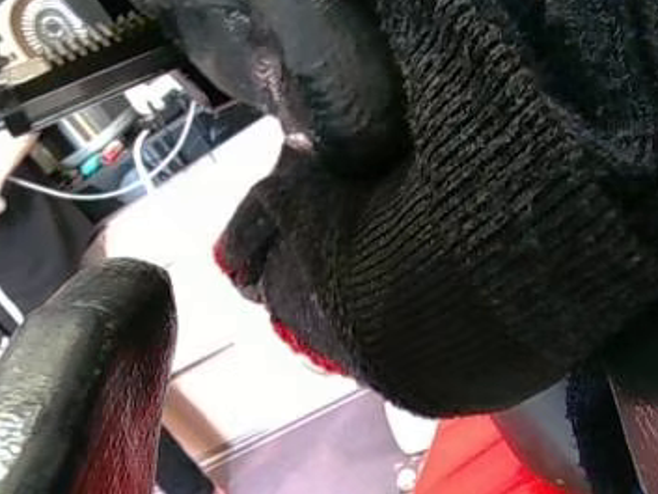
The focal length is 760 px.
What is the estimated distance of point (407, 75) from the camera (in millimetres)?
79

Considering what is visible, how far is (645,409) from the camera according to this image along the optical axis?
0.077 m

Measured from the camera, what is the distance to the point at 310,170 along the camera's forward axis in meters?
0.093

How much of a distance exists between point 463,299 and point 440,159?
15 mm

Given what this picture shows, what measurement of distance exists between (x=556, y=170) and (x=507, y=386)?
26 millimetres

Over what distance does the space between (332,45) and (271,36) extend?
1.3 centimetres

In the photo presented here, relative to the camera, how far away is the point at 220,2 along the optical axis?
0.344 ft

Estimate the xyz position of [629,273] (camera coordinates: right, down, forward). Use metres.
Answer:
(0.029, 0.003, 0.073)

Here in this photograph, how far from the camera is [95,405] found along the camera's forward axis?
0.066 m

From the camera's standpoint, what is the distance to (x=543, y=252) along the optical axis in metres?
0.074

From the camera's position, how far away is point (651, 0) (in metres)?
0.078

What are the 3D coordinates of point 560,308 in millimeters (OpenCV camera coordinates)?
(24, 6, 76)

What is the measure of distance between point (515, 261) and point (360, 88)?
0.025 m

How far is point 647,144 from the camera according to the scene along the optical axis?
7.2 centimetres

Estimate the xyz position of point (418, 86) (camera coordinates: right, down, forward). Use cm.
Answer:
(0.9, -1.6, 7.8)

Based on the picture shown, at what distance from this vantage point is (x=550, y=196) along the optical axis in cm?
7.3

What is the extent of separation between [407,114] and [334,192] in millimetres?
15
